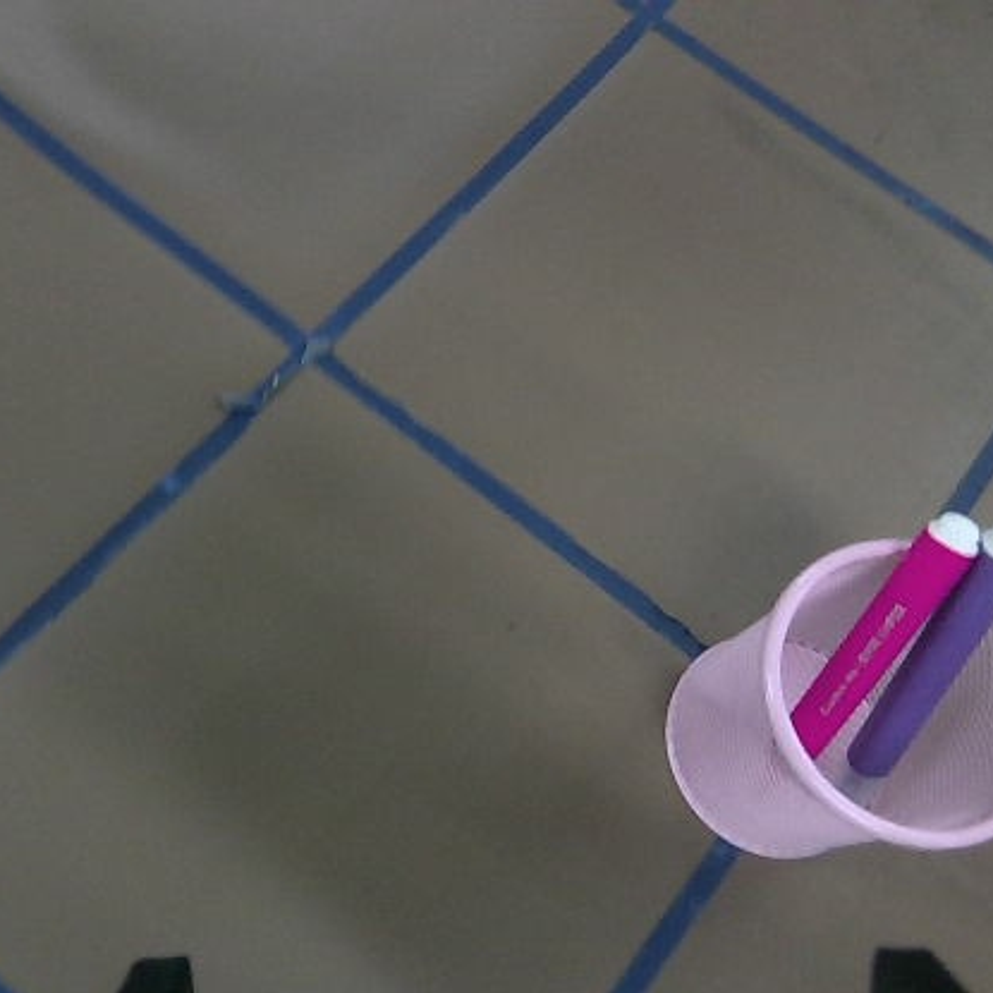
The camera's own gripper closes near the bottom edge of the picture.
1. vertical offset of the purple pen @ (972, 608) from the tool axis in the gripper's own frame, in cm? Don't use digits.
up three centimetres
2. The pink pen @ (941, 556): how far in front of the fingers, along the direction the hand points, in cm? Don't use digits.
fifteen centimetres
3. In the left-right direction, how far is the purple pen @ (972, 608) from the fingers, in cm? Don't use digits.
right fourteen centimetres
